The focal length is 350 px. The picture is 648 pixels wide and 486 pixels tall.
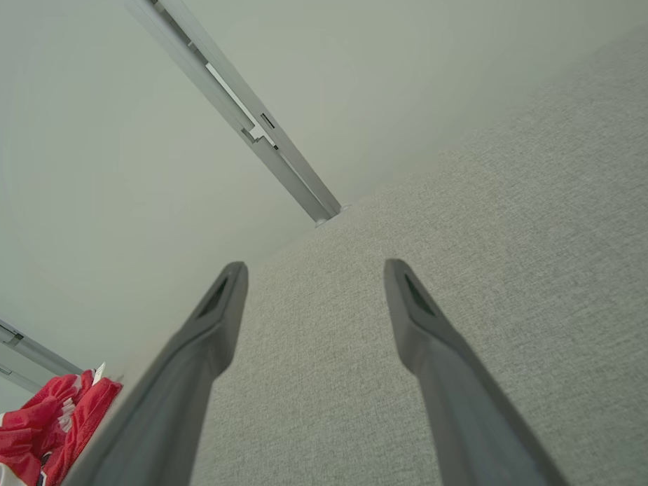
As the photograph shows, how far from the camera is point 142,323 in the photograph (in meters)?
0.994

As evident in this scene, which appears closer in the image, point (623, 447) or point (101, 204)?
point (623, 447)

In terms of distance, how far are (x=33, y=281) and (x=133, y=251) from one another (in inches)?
13.34

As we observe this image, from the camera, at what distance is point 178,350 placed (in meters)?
0.075

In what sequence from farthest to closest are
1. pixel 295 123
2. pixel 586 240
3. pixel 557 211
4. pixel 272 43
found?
pixel 295 123 → pixel 272 43 → pixel 557 211 → pixel 586 240

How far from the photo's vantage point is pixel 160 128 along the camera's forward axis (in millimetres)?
692

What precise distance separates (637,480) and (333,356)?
0.594 ft

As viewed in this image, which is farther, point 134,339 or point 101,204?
point 134,339

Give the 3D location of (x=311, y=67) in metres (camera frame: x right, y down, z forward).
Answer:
(-0.023, -0.320, 0.632)

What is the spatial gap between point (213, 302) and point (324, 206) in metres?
0.709

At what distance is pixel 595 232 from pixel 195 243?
2.599 ft

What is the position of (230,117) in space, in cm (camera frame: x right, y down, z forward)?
(-18.8, -25.0, 68.5)

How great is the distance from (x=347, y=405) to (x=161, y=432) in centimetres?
20.0

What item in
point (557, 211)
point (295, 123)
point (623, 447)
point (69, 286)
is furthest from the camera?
point (69, 286)

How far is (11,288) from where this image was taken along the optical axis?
91.7 cm

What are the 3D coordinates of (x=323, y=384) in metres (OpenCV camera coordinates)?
(0.000, 0.107, 0.262)

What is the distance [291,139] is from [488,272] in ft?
1.783

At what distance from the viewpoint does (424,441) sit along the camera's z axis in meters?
0.195

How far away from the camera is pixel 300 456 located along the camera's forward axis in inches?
9.12

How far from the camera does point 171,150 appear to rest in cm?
71.7

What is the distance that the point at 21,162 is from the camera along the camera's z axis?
72.1 centimetres

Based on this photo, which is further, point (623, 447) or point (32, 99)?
point (32, 99)

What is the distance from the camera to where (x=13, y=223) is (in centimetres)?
80.5
